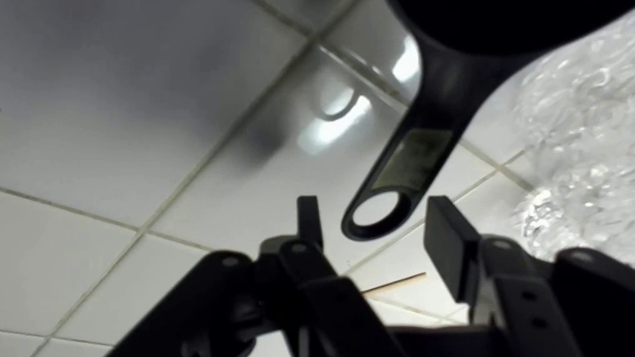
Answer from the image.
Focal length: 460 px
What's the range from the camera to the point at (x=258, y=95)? about 151 mm
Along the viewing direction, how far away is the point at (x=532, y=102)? about 178 mm
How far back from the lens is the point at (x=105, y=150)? about 156 mm
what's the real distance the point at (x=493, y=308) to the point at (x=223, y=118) about 101 mm
